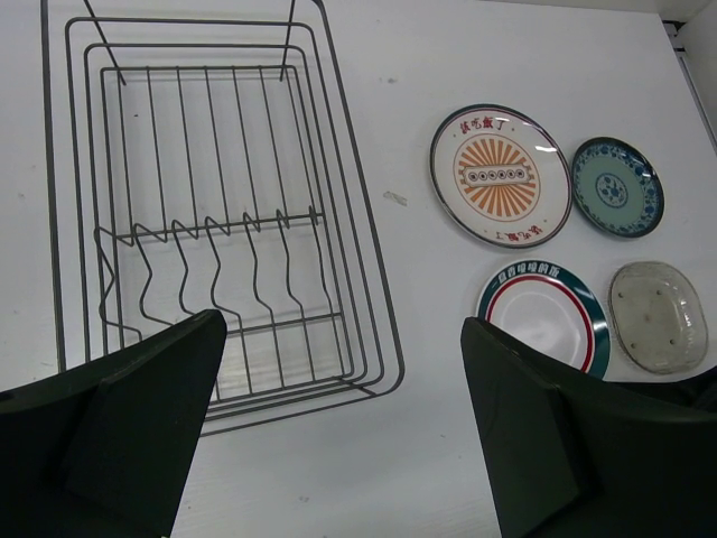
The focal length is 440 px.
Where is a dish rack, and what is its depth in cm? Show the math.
Location: (207, 185)
Opposite edges: (50, 221), (369, 203)
Span in pixels = √((369 − 50)² + (221 − 203)²) = 320 px
Actual span ≈ 32.8 cm
Distance from the camera = focal length × actual span / span in pixels = 440 × 32.8 / 320 = 45.1 cm
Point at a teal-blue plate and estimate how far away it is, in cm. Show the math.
Location: (618, 193)
Opposite edges: (578, 149), (656, 227)
Span in pixels = √((656 − 578)² + (227 − 149)²) = 110 px
Actual span ≈ 15.1 cm
Distance from the camera = focal length × actual span / span in pixels = 440 × 15.1 / 110 = 60.4 cm
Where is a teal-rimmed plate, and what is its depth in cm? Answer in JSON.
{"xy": [533, 299], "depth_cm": 53.4}
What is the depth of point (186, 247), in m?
0.453
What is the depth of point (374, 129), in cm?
54.5
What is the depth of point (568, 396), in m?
0.078
